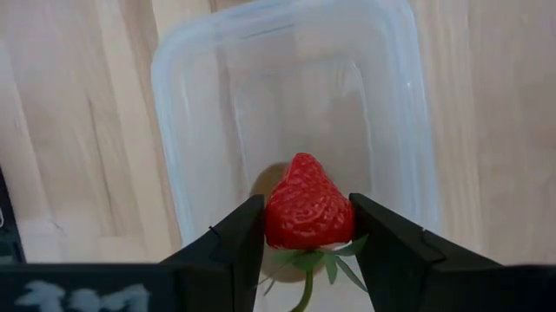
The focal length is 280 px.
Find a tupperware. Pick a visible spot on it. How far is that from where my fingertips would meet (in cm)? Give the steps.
Where the fingertips would meet: at (306, 205), depth ≈ 10.9 cm
Tupperware: at (175, 130), depth ≈ 19.9 cm
Ahead = object depth − fingertip depth = 19.9 − 10.9 = 9.0 cm
Right of the fingertips ≈ -8.4 cm
Down from the fingertips ≈ -3.8 cm
Straight-line distance = √(ahead² + right² + down²) = √(9.0² + (-8.4)² + (-3.8)²) = 12.9 cm
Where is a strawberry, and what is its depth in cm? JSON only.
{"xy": [308, 206], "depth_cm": 9.1}
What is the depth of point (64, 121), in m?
0.22
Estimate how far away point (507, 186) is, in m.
0.15
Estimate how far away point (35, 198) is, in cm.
24.2
